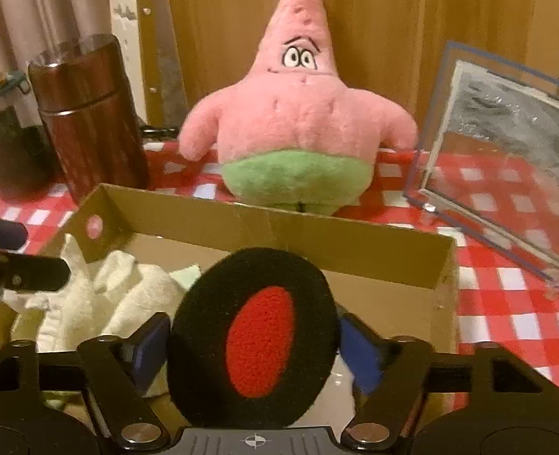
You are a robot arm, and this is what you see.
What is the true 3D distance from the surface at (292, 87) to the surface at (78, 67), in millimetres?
About 218 mm.
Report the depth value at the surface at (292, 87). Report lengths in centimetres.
About 33.9 cm.
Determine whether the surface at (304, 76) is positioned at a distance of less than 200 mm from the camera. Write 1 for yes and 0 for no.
0
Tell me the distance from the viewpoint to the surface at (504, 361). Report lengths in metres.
About 0.076 m.
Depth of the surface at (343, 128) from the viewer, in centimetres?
About 34.5 cm.
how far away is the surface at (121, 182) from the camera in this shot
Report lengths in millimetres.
About 434 mm.
